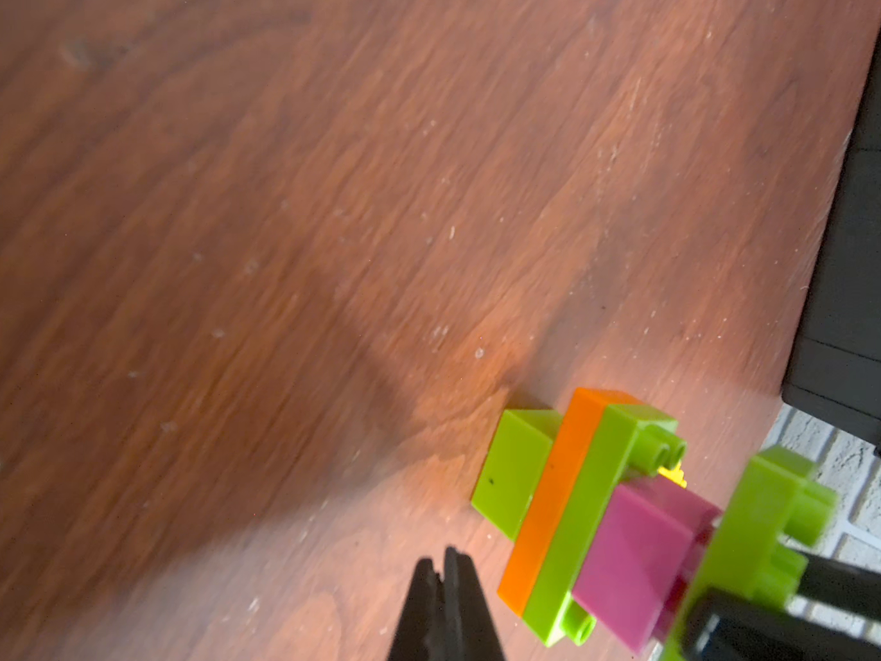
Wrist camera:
[request] Someone wants to drag the long lime green brick near 778,503 to the lime green studded plastic brick near 526,431. Do they drag it right or left in the picture?
[reply] Left.
[request] From the pink block near 654,530, in which camera directions and by how much does the lime green studded plastic brick near 526,431 lie? Left/right, up/down, forward/back please.
[reply] Left 27 millimeters; up 17 millimeters; forward 23 millimeters.
[request] Is the lime green studded plastic brick near 526,431 too wide for a parallel gripper with a 30 millimeters stroke? Write 1 for yes and 0 for no.
[reply] 0
